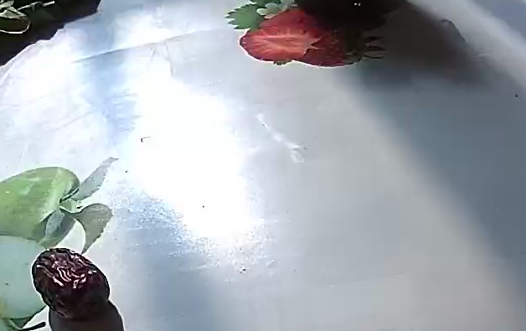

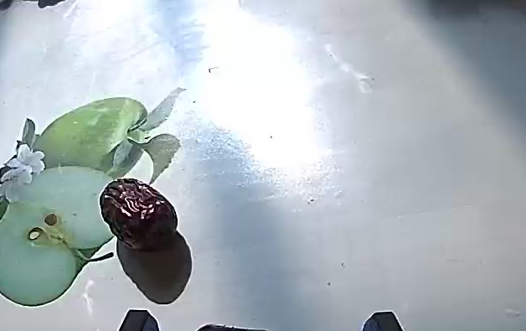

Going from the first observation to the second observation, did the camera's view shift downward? Yes.
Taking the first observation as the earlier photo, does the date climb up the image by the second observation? Yes.
